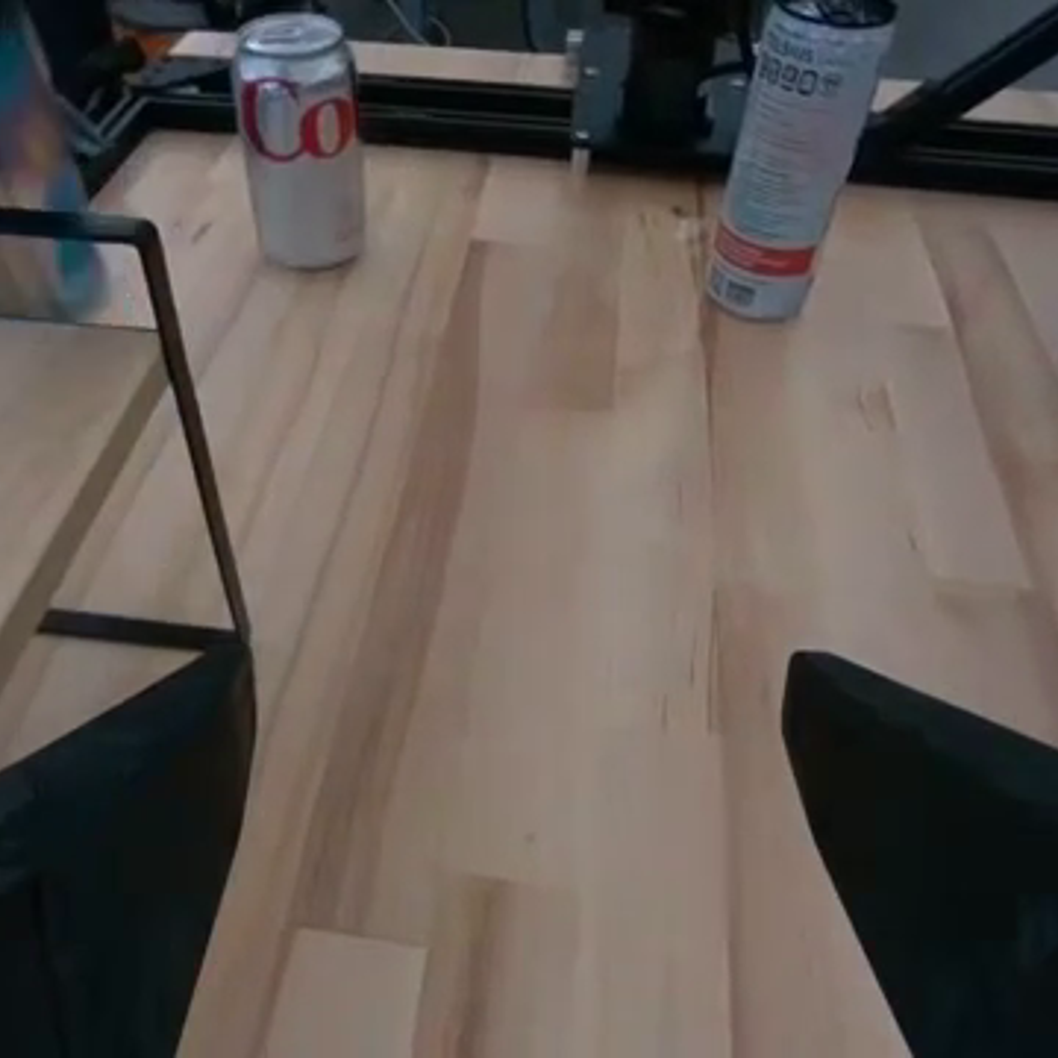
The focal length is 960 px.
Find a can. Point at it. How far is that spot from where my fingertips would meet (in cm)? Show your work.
Where the fingertips would meet: at (547, 705), depth ~ 11.0 cm
Can: at (821, 42), depth ~ 41.9 cm
Forward = object depth - fingertip depth = 41.9 - 11.0 = 30.9 cm
Right of the fingertips ~ 15.1 cm
Down from the fingertips ~ -23.9 cm
Total distance = sqrt(forward**2 + right**2 + down**2) = sqrt(30.9**2 + 15.1**2 + (-23.9)**2) = 41.9 cm
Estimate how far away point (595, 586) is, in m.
0.397
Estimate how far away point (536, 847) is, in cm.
31.9
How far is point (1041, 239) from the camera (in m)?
0.596
